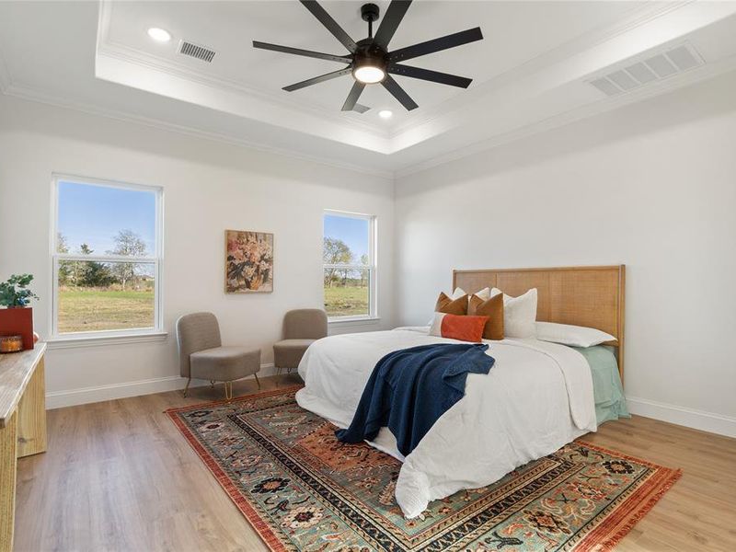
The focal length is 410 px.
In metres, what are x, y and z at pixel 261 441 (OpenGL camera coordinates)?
(-0.77, -1.21, -3.05)

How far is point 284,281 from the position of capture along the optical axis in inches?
207

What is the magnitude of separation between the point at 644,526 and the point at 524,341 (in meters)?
1.67

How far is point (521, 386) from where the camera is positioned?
103 inches

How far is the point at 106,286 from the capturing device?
4.23 meters

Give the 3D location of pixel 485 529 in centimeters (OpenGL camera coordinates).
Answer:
(56, -121, -197)

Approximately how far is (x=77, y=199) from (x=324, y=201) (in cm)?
272

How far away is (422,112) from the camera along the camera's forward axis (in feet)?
15.4

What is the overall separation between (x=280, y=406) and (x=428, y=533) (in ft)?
7.25

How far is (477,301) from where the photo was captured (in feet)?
13.4

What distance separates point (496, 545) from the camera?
185 cm

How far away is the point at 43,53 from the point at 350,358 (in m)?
3.26

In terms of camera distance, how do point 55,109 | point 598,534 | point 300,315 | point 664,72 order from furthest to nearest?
point 300,315 > point 55,109 > point 664,72 > point 598,534

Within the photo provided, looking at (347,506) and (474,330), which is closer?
(347,506)

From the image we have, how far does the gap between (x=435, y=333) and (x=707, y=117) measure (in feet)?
9.36

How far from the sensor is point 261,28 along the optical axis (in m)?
3.20

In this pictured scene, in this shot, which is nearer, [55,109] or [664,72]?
[664,72]

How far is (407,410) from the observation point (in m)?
2.58

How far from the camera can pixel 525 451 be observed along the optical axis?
2563 millimetres

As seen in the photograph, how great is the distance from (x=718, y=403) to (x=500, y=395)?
2.07 m

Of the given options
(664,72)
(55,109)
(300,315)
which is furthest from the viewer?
(300,315)

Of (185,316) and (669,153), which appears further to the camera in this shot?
(185,316)

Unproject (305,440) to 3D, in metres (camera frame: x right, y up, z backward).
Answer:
(-0.45, -1.21, -3.06)
